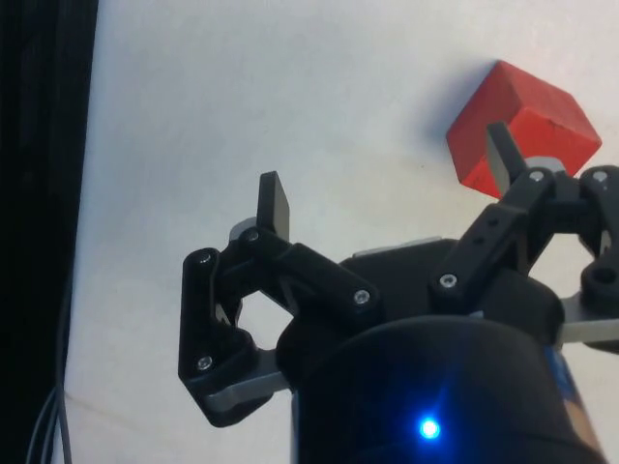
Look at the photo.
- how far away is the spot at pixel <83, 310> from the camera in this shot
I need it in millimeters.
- It's 436 millimeters away.
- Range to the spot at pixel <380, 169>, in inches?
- 13.9 inches, roughly.
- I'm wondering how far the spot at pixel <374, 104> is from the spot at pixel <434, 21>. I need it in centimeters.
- About 5.2 centimeters apart.
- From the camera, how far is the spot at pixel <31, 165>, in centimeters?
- Approximately 105.6 centimeters.
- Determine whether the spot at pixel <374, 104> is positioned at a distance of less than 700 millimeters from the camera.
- yes
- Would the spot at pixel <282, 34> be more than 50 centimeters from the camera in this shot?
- no
